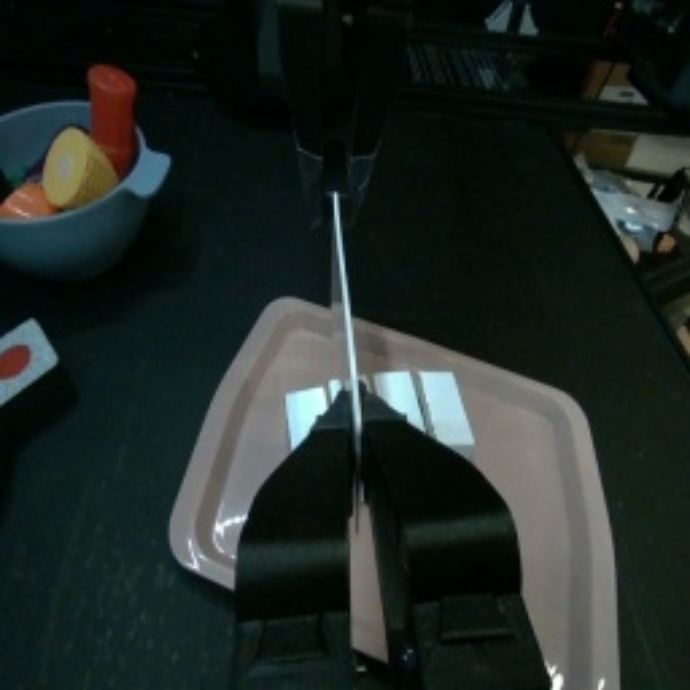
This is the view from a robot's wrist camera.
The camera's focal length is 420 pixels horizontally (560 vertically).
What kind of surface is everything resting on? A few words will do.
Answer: A dark, black tabletop
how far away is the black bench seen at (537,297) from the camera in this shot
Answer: approx. 13.6 inches
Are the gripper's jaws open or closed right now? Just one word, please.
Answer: Closed
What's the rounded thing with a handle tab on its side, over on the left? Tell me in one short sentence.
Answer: It's a blue-grey bowl holding colourful toy-like food pieces.
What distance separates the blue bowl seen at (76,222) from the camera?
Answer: approx. 10.7 inches
